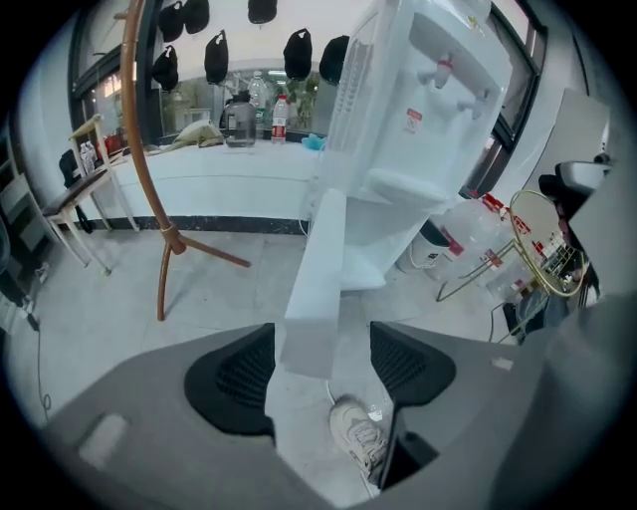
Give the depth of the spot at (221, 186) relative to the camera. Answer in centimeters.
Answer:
52.0 cm
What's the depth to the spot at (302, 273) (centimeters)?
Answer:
15.2 cm
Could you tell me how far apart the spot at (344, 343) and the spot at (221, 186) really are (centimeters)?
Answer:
75.5 cm
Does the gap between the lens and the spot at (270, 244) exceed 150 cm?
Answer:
no
